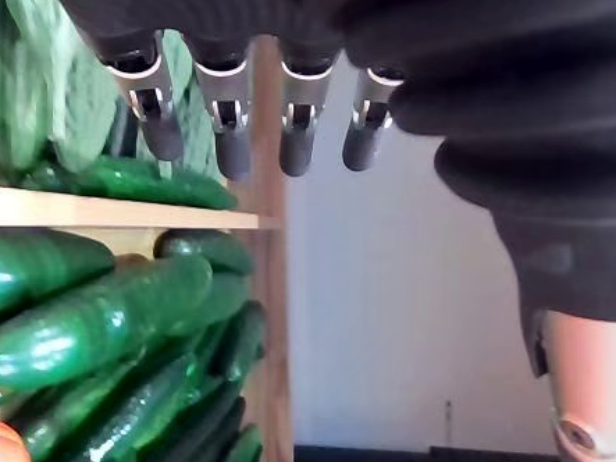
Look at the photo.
Out of pixel (506,181) and pixel (216,105), the one further from the camera is pixel (216,105).
In this image, the depth of pixel (125,10) is roughly 3 inches.
From where the picture was taken, pixel (214,81) is about 5 inches away.
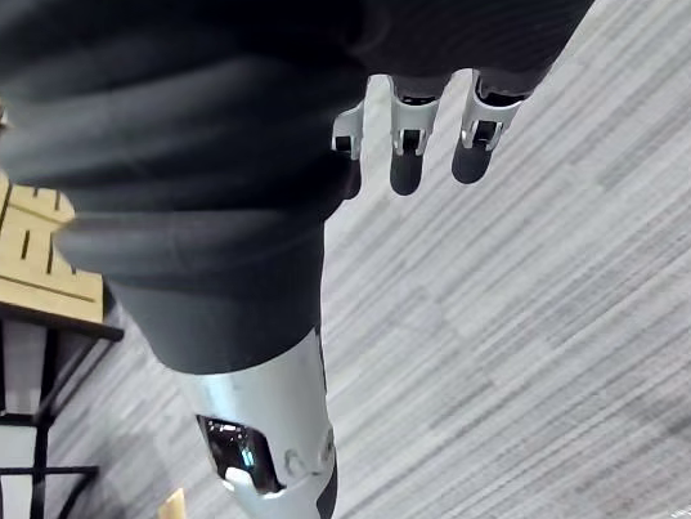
Out of pixel (110,156) and pixel (354,178), the one further from the camera is pixel (354,178).
In this image, the depth of pixel (569,392) is roughly 24 inches.
From where the picture was taken, pixel (629,192) is about 26 inches away.
